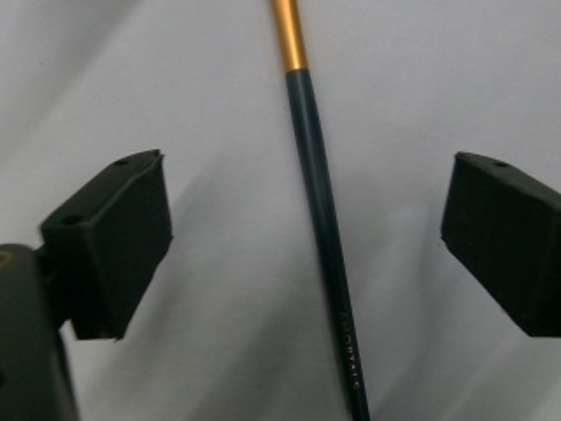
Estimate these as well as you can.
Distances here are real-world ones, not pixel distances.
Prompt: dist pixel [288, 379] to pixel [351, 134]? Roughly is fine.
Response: 8 centimetres

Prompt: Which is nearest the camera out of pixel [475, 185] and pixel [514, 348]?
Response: Pixel [475, 185]

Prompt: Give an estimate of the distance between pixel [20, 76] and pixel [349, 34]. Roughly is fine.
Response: 10 centimetres

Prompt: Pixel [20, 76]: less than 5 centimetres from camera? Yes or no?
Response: No

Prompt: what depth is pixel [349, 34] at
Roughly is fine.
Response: 12 centimetres

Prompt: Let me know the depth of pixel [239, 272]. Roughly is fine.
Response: 12 centimetres

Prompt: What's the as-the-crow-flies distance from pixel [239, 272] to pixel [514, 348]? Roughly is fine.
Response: 9 centimetres

